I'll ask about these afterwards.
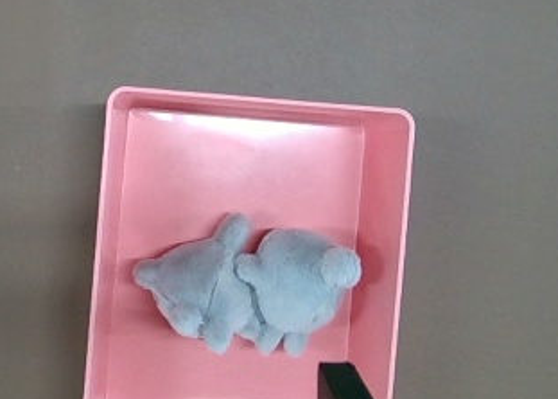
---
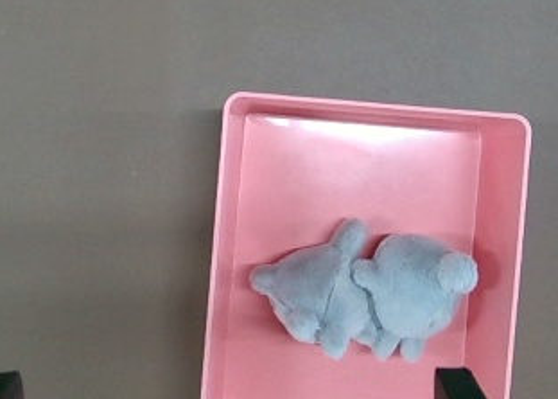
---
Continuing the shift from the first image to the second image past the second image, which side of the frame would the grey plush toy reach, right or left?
Right.
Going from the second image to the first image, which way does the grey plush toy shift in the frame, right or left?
Left.
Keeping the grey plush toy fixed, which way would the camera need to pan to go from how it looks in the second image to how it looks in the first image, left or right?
Right.
